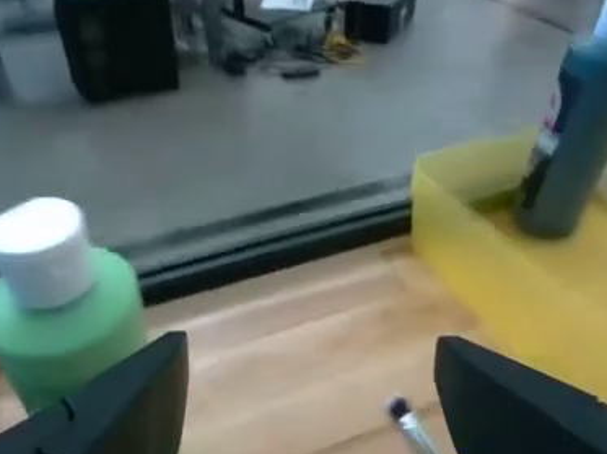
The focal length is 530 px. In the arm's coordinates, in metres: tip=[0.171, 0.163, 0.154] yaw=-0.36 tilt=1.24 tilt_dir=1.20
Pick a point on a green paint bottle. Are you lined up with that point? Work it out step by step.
Green paint bottle: at (62, 308)
Spot straight below the gripper: below the picture
Offset right in the picture ≈ -0.069 m
Offset up in the picture ≈ 0.037 m
Picture right, in the arm's axes = (cos(yaw), sin(yaw)) = (cos(-0.36), sin(-0.36)) = (0.936, -0.352)
Picture up, in the arm's axes = (-sin(yaw), cos(yaw)) = (0.352, 0.936)
Move = offset right * picture right + offset up * picture up = -0.069 * (0.936, -0.352) + 0.037 * (0.352, 0.936) = (-0.052, 0.059) m
Target = tip + move = (0.171, 0.163) + (-0.052, 0.059) = (0.119, 0.222) m
Distance to move = sqrt((-0.052)^2 + 0.059^2) = 0.079 m
Lined up (within 0.02 m)? 0.079 >= 0.02, so no
